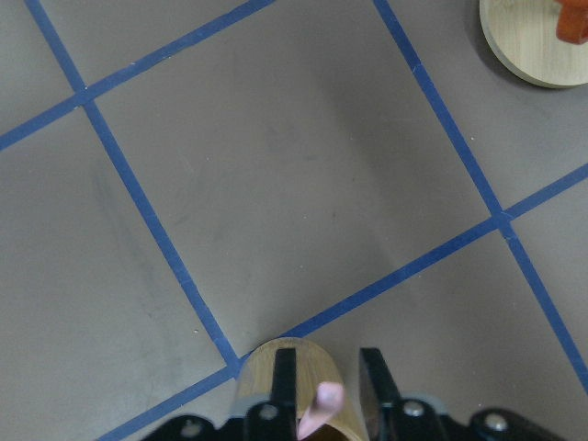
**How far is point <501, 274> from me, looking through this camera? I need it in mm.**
Depth: 336 mm.

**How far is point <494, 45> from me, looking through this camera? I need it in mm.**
Depth: 328 mm.

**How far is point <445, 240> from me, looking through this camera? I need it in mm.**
Depth: 334 mm.

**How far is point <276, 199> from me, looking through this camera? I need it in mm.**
Depth: 330 mm.

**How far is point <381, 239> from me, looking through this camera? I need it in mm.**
Depth: 333 mm.

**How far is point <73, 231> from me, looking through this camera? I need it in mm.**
Depth: 326 mm.

